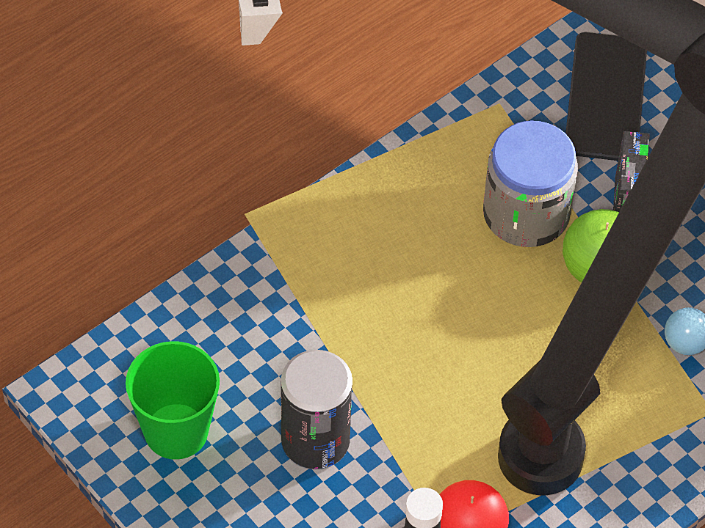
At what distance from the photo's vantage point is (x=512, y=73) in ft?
9.346

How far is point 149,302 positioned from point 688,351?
53.4 centimetres

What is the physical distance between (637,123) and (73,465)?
2.265 feet

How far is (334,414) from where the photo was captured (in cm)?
250.8

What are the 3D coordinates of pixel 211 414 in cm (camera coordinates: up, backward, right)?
(-14.2, -255.6, -13.3)

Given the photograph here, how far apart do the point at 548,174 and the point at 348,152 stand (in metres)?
1.052

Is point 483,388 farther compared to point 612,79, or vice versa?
point 612,79

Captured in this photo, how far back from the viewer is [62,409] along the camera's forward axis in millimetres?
2624

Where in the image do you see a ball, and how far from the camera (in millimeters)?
(686, 331), 2635 millimeters

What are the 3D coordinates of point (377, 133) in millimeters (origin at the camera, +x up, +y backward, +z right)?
(179, -3699, 34)

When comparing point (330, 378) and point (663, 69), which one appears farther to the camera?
point (663, 69)

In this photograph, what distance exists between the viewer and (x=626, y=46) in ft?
9.384

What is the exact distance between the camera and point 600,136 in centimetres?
279.8

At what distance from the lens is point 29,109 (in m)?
3.709

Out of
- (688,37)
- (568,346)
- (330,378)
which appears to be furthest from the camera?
(330,378)

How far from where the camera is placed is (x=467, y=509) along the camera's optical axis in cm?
250.1

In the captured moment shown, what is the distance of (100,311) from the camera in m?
3.540

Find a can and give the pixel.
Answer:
(316, 409)

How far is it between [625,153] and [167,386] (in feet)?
1.682
